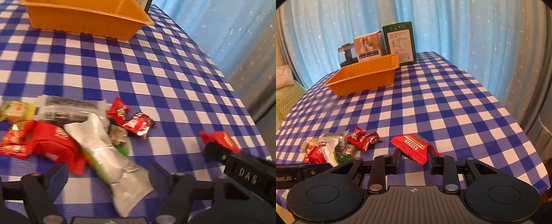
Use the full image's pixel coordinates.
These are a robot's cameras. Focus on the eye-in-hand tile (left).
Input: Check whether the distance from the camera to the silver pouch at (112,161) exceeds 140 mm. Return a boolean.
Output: true
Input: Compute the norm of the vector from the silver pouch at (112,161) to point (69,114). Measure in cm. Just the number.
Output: 7.3
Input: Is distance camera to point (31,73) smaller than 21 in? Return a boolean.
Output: true
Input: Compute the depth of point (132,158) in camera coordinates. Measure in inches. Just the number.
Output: 9.0
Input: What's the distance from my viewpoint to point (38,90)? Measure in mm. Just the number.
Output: 238
